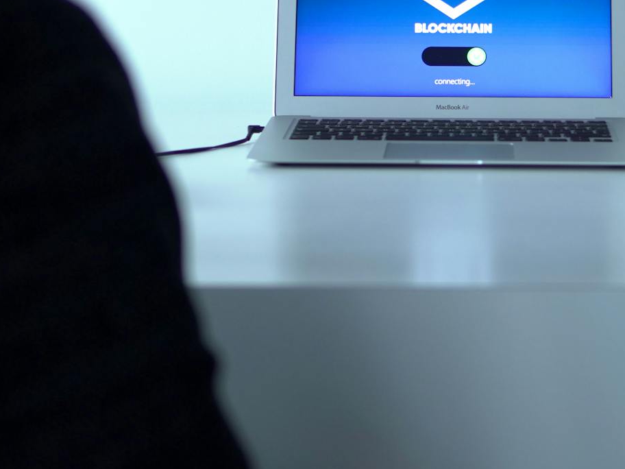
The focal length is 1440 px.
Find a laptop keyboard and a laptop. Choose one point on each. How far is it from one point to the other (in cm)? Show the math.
Laptop keyboard: pixel (451, 129), depth ~ 129.7 cm
Laptop: pixel (454, 28), depth ~ 137.7 cm
Offset across the image ~ 9.4 cm
Depth offset = 137.7 - 129.7 = 8.0 cm
Straight-line distance = sqrt(offset across the image**2 + depth offset**2) = sqrt(9.4**2 + 8.0**2) = 12.3 cm
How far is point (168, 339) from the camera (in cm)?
68.4
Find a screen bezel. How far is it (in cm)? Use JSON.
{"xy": [462, 102], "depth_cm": 136.1}
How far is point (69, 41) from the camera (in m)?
0.68
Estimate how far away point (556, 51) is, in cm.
137.1
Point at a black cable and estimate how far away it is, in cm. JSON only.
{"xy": [214, 147], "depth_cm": 127.6}
